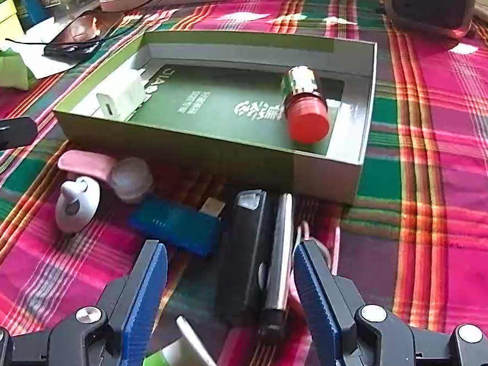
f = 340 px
Could a parallel gripper set to 6 centimetres close around the red cap? (Y/N) -> Y
Please report the distance between the lens and the red cap. In centimetres, please. Roughly is fine. Don't use digits. -> twenty-one centimetres
For the log: distance between the plaid cloth at pixel (x=483, y=216) and the red cap at pixel (x=306, y=111), in centimetres? Roughly is fine. Don't use digits. -> fourteen centimetres
